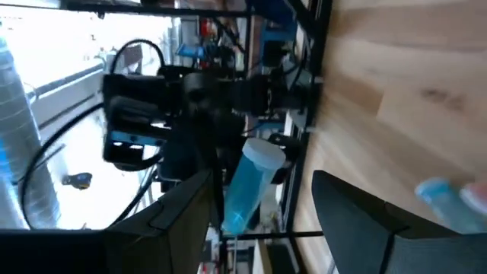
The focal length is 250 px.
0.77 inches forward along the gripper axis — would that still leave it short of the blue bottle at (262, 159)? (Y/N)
Y
